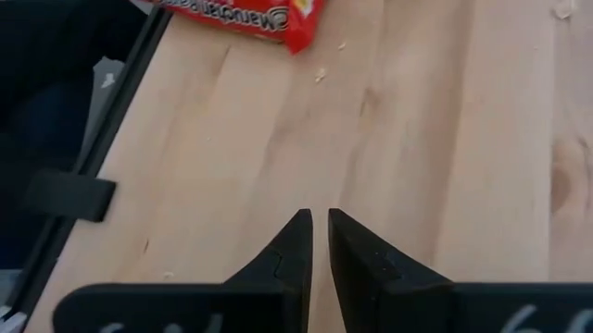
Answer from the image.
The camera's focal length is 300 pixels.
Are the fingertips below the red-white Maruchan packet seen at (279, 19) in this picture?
yes

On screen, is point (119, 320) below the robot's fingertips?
yes

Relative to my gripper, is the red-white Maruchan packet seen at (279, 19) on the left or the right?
left

